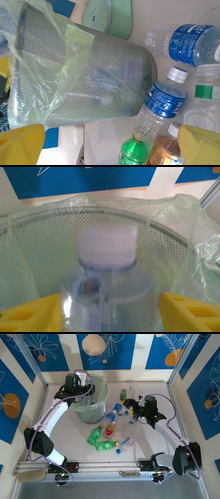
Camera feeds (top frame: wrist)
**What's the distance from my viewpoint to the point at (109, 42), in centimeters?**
The point at (109, 42) sits about 26.2 cm away.

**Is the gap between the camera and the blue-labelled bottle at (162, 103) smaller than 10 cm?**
Nope.

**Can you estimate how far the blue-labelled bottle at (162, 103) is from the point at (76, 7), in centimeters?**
roughly 58.2 cm

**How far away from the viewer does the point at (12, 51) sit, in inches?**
Approximately 6.4 in.

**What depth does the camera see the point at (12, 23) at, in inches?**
6.7 in or so.

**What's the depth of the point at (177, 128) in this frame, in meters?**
Looks like 0.223 m.

